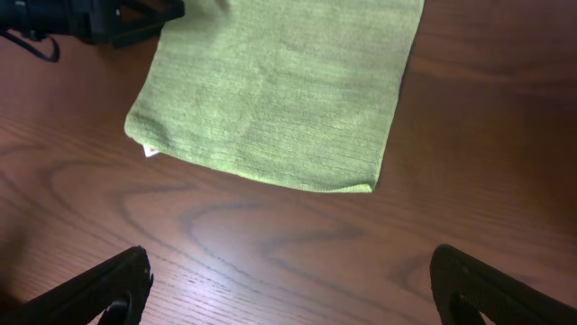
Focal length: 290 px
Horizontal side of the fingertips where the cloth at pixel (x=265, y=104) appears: left
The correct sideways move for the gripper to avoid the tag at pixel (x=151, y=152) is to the right.
